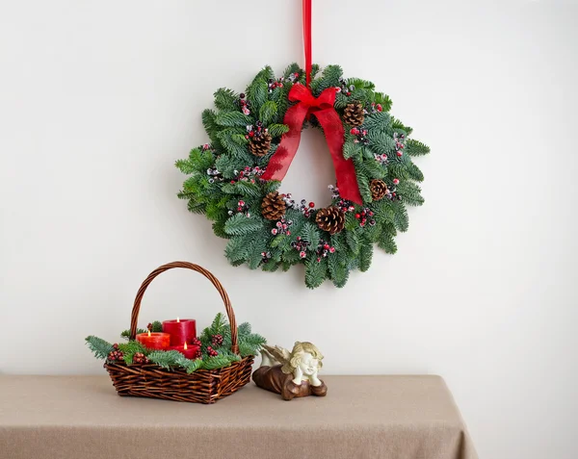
From where the picture was taken, the evergreen wreath is about 1.8 m away.
From where the picture was taken, the angel figurine is about 1.7 m away.
From where the picture was taken, the red candle at [180, 330] is about 1.7 m away.
From where the picture was taken, the basket rim is about 1.7 m away.
From where the picture was taken, the red ribbon bow is about 1.9 m away.
From where the picture was taken, point [54, 82] is about 2.0 m away.
The basket rim at [175, 369] and the red ribbon bow at [329, 133] sit about 0.6 m from each other.
The vector from the red candle at [180, 330] to the evergreen wreath at [257, 167] has a length of 0.4 m.
